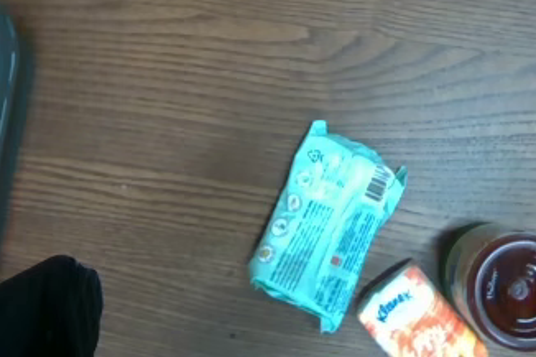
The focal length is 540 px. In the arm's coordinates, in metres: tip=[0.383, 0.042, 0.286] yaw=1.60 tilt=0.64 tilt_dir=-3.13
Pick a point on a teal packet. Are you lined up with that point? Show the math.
Teal packet: at (339, 196)
Spot straight below the gripper: (338, 225)
Error right in the picture ~ 0.001 m
Error up in the picture ~ 0.019 m
Picture right, in the arm's axes = (cos(yaw), sin(yaw)) = (cos(1.60), sin(1.60)) = (-0.029, 1.000)
Picture up, in the arm's axes = (-sin(yaw), cos(yaw)) = (-1.000, -0.029)
Move = error right * picture right + error up * picture up = 0.001 * (-0.029, 1.000) + 0.019 * (-1.000, -0.029) = (-0.019, 0.000) m
Target = tip + move = (0.383, 0.042) + (-0.019, 0.000) = (0.364, 0.042) m
Length of the move = sqrt((-0.019)**2 + 0.000**2) = 0.019 m
Lined up (within 0.02 m)? 0.019 < 0.02, so yes
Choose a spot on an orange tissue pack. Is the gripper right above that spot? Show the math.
Orange tissue pack: at (434, 347)
Spot straight below the gripper: (338, 225)
Error right in the picture ~ 0.063 m
Error up in the picture ~ -0.078 m
Picture right, in the arm's axes = (cos(yaw), sin(yaw)) = (cos(1.60), sin(1.60)) = (-0.029, 1.000)
Picture up, in the arm's axes = (-sin(yaw), cos(yaw)) = (-1.000, -0.029)
Move = error right * picture right + error up * picture up = 0.063 * (-0.029, 1.000) + (-0.078) * (-1.000, -0.029) = (0.076, 0.065) m
Target = tip + move = (0.383, 0.042) + (0.076, 0.065) = (0.459, 0.107) m
Length of the move = sqrt(0.076**2 + 0.065**2) = 0.100 m
Lined up (within 0.02 m)? 0.100 >= 0.02, so no
